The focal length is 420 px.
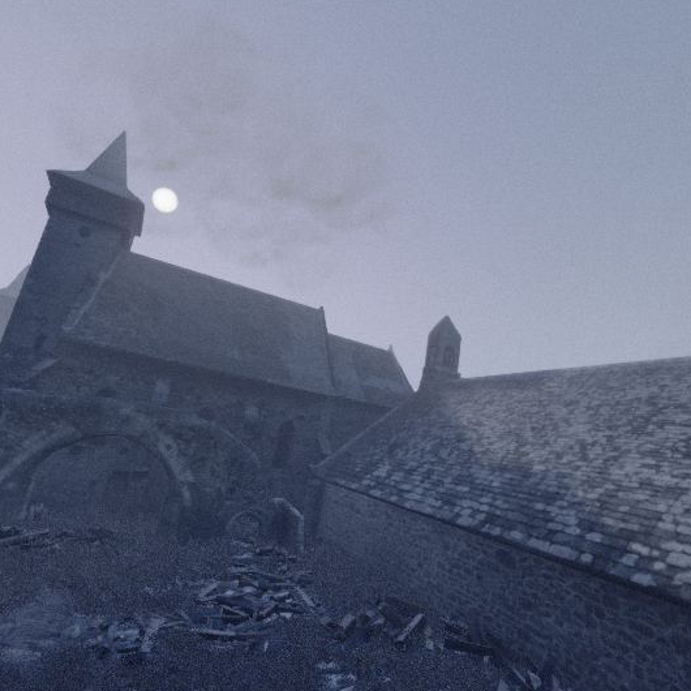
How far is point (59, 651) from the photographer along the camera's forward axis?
300 inches

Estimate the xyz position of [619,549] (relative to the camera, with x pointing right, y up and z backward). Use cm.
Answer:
(569, -423, -833)

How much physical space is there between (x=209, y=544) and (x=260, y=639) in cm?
745

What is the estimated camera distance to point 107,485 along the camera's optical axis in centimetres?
1888

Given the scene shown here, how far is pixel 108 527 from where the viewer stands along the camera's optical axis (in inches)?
607

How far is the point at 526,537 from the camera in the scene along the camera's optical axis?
9.97 metres

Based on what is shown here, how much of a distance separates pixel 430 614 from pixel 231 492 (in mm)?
8658

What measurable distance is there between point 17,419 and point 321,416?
529 inches

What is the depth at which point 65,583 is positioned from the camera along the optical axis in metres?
10.8

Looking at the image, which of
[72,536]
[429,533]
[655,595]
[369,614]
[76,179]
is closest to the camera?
[655,595]

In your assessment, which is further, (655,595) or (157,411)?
(157,411)

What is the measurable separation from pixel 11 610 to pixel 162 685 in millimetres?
4474

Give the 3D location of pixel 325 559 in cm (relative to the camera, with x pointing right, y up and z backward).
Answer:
(-69, -787, -1531)

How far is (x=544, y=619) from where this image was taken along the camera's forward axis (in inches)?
358

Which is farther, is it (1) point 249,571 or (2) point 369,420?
(2) point 369,420

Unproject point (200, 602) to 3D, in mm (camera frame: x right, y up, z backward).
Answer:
(-3553, -6368, -10491)

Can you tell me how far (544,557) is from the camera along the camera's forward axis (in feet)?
30.5

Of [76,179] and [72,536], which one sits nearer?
[72,536]

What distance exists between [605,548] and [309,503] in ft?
47.5

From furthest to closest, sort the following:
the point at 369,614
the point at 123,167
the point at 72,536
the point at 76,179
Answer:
the point at 123,167 > the point at 76,179 > the point at 72,536 > the point at 369,614

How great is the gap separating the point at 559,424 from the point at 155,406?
48.4 ft

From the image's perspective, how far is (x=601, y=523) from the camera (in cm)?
916

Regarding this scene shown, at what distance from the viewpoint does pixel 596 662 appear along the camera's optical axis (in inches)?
313
